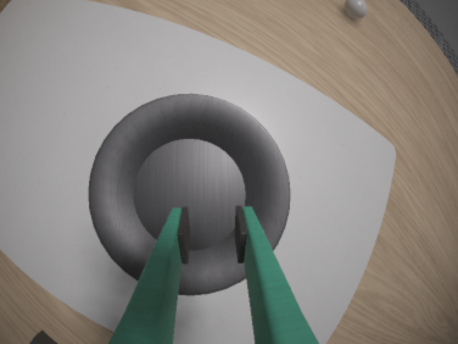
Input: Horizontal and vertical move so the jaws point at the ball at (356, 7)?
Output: Needs 8.6 inches to the right and 7.3 inches up to point at the ball at (356, 7).
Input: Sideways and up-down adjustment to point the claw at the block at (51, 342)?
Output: 7.3 inches to the left and 7.3 inches down, then it's aligned.
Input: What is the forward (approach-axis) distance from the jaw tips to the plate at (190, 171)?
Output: Roughly 3.7 inches ahead of the tips.
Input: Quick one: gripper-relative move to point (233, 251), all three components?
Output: To get to point (233, 251): 0.7 inches to the right, 3.1 inches down and 2.2 inches forward.
